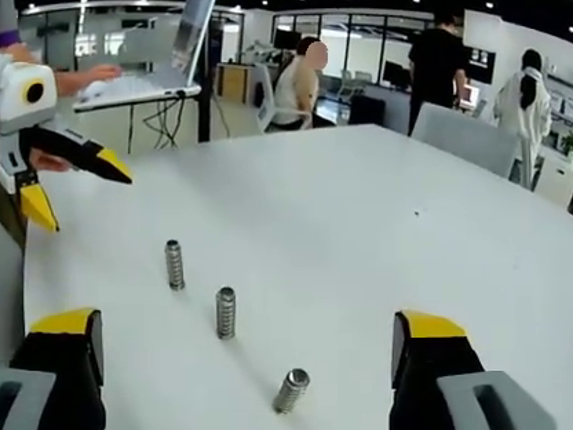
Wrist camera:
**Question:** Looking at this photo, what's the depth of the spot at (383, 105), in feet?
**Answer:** 13.4 ft

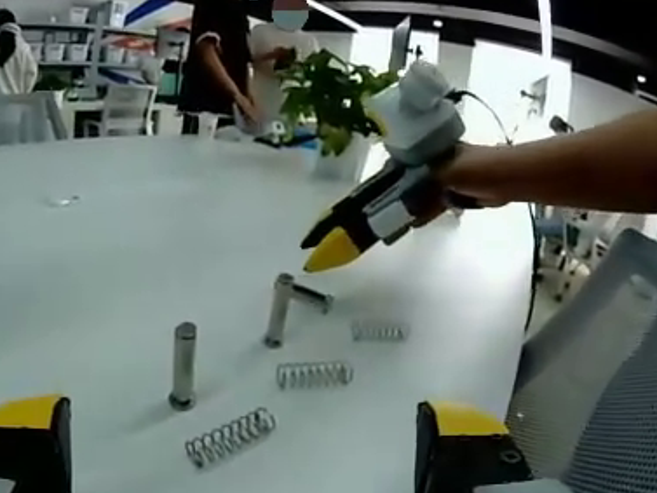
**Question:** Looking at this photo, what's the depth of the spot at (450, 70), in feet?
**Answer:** 15.0 ft

